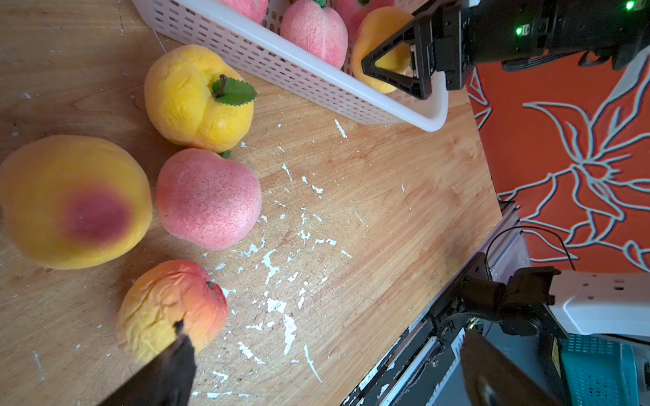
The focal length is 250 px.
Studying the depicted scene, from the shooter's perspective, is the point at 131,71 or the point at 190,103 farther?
the point at 131,71

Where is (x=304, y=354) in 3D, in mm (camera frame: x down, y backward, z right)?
(161, -288, -23)

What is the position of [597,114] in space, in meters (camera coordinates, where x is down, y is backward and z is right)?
(-0.155, -0.487, 0.507)

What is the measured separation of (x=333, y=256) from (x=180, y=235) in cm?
18.3

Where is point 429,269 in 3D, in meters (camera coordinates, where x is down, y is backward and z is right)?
(0.103, -0.427, 0.172)

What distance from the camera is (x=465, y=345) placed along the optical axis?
8.5cm

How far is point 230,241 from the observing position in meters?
0.203

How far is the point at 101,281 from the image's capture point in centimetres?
19.7

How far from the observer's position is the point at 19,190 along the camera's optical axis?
0.426ft

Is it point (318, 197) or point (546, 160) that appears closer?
point (318, 197)

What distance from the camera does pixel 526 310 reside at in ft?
1.252

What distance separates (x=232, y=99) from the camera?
0.629ft

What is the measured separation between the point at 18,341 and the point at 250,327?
0.163m

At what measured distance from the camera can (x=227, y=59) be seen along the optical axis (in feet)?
0.820

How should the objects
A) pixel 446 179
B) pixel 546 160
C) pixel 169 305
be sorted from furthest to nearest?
1. pixel 546 160
2. pixel 446 179
3. pixel 169 305

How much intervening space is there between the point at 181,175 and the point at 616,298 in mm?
495

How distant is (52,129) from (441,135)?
0.519m

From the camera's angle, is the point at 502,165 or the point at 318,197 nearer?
the point at 318,197

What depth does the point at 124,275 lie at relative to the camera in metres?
0.205

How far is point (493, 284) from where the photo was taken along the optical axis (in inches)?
17.14

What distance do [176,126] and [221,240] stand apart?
0.286 ft

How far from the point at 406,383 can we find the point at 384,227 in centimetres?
21.6

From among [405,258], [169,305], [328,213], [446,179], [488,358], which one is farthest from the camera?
[446,179]
